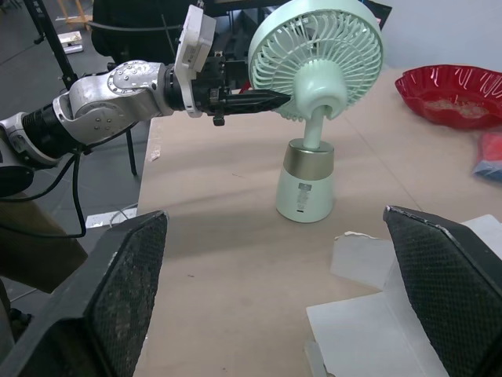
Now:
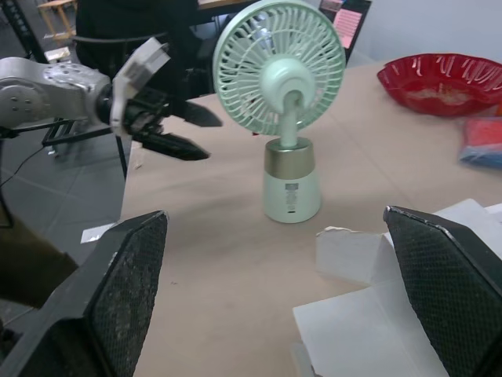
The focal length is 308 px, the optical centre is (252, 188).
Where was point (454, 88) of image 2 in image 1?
[470, 101]
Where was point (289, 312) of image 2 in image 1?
[303, 311]
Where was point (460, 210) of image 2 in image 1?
[478, 224]
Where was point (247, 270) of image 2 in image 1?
[261, 267]
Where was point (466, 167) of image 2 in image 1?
[480, 181]
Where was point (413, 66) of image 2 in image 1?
[432, 76]
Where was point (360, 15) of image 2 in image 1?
[379, 20]
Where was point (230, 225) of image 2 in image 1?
[246, 222]
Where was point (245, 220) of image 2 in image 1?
[261, 218]
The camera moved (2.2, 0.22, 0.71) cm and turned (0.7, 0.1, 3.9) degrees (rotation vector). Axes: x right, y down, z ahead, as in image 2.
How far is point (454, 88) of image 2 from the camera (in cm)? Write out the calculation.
In image 1: (470, 101)
Lens distortion: small
Without the rotation = (470, 101) rotated by (-0.7, -0.1, -3.9) degrees = (462, 91)
Parallax in x = 462 - 454 = 8 px, too small to triangulate
Depth by eye ~ 58.5 cm
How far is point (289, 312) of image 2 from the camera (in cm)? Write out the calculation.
In image 1: (303, 311)
Lens distortion: small
Without the rotation = (303, 311) rotated by (-0.7, -0.1, -3.9) degrees = (311, 312)
Parallax in x = 311 - 289 = 22 px
Pixels from centre = 311 - 252 = 59 px
Depth = (focal length * move right - pixels from centre * move ahead) / parallax = (308 * 2.2 - 59 * 0.71) / 22 = (677.6 - 41.89) / 22 = 635.71 / 22 = 28.9 cm
